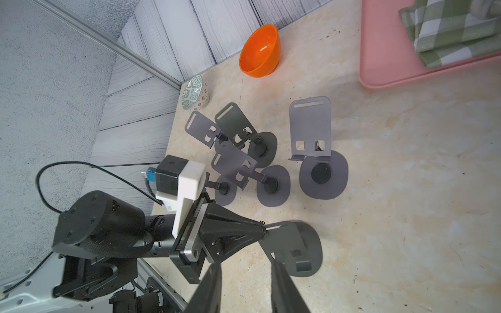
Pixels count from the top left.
Compared with the jaws, the pink tray seen at 390,64 is off to the right.
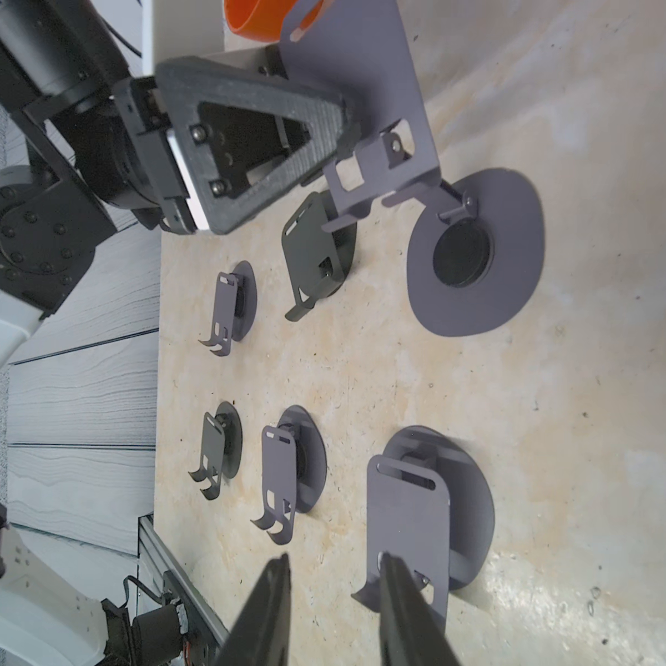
Compared with the jaws, the grey-purple folding metal phone stand seen at 430,511 is off to the right.
